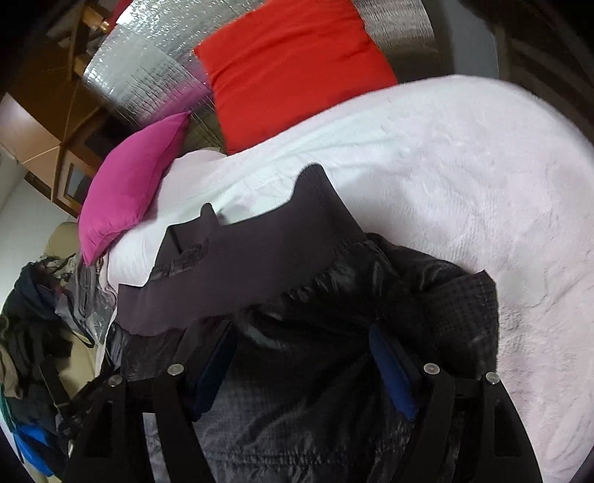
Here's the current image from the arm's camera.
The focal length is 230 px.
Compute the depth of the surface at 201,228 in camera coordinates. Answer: 0.275m from the camera.
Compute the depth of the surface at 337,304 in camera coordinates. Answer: 0.132m from the camera.
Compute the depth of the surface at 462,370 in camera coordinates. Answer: 0.084m from the camera.
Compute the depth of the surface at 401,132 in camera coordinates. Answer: 0.215m from the camera.
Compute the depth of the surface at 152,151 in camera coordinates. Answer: 0.376m from the camera.
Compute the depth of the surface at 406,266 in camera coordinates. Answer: 0.127m from the camera.
